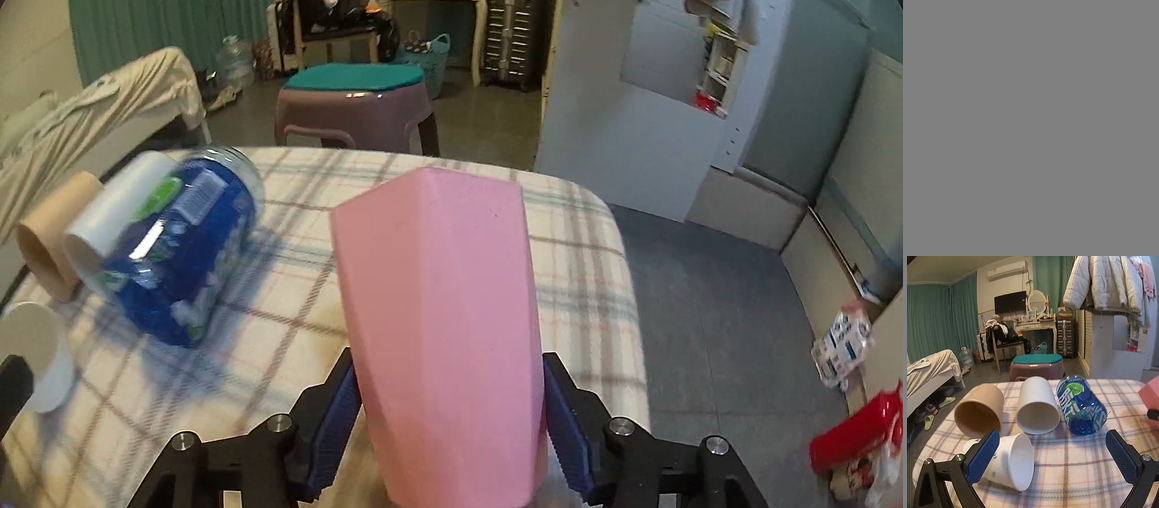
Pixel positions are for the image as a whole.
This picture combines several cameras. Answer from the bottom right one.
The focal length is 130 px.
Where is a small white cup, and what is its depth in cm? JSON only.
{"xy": [1012, 462], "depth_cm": 11.7}
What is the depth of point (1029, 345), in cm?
167.2
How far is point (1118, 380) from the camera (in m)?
0.379
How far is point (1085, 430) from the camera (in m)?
0.202
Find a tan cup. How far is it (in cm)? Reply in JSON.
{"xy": [980, 410], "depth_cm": 25.6}
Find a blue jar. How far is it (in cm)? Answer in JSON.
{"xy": [1081, 405], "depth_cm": 18.6}
